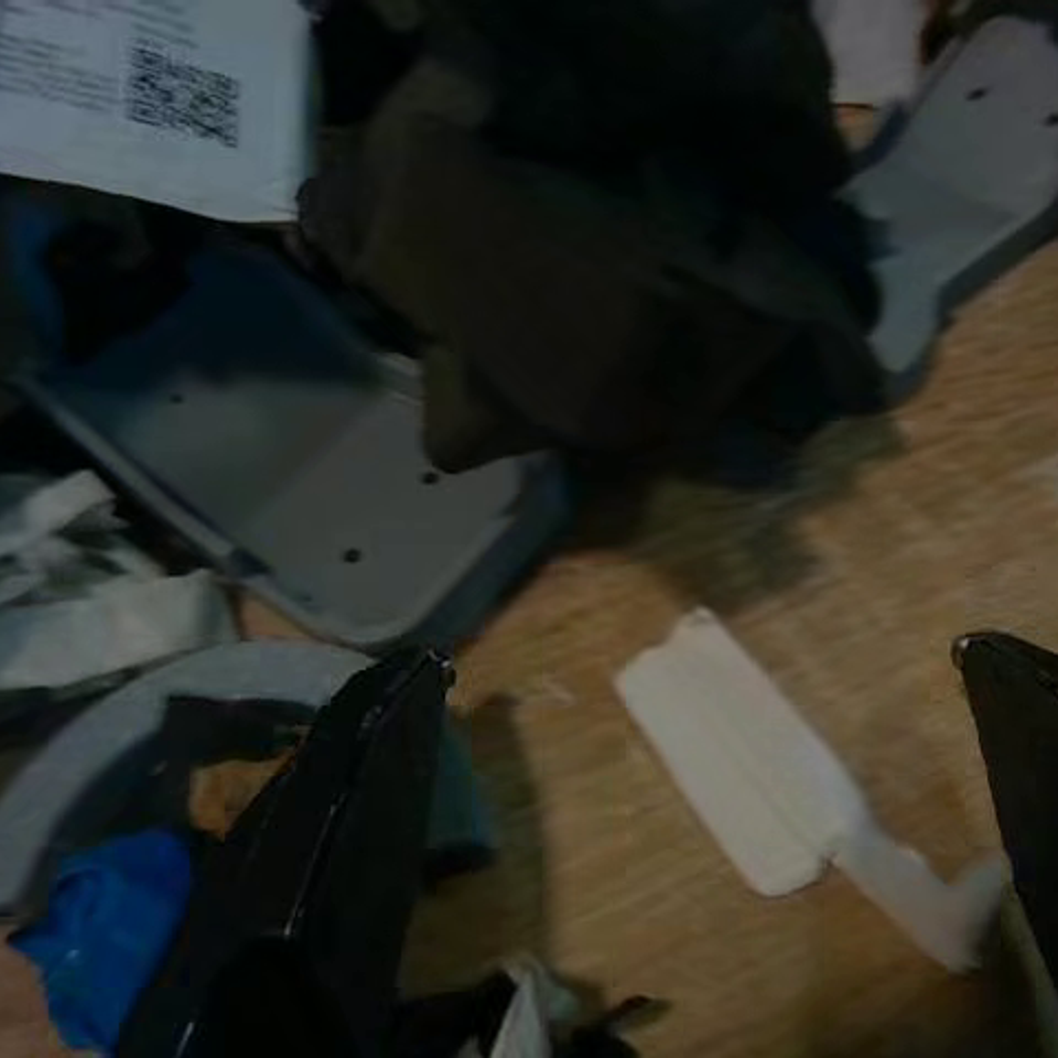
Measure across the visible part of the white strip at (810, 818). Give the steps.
Actual size ≈ 6.0 cm
Edges: (630, 662), (978, 964)
Apparent size = √((978 - 630)² + (964 - 662)²) = 461 px
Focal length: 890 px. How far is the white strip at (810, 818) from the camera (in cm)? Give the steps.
Depth = focal length × actual size / apparent size = 890 × 6.0 / 461 = 11.6 cm
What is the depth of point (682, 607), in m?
0.142
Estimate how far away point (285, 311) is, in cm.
16.4
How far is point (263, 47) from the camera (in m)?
0.156
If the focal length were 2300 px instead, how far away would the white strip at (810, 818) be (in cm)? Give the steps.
Depth = focal length × actual size / apparent size = 2300 × 6.0 / 461 = 29.9 cm
